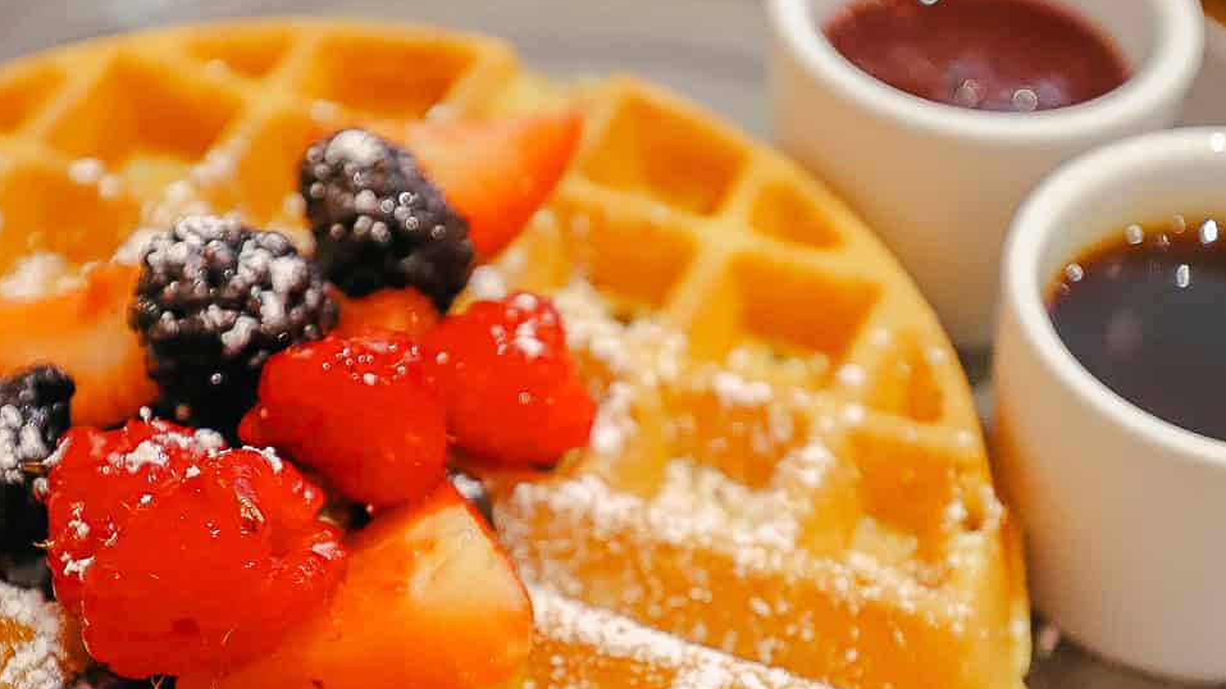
Quick check: how far is the strawberry slice at (392,626) from the small white cup at (1195,497)? Round it.
About 10 centimeters.

I'd like the distance from the camera to the small white cup at (1195,497). Round it.
About 27 centimeters.

I need to know: is the strawberry slice at (392,626) over 10 centimeters from the camera?
Yes.

camera to the blackberry at (222,315) distance pls
Round it.
About 26 centimeters.

In this image, which is closer: the surface at (560,512) or the raspberry at (185,548)?
The raspberry at (185,548).

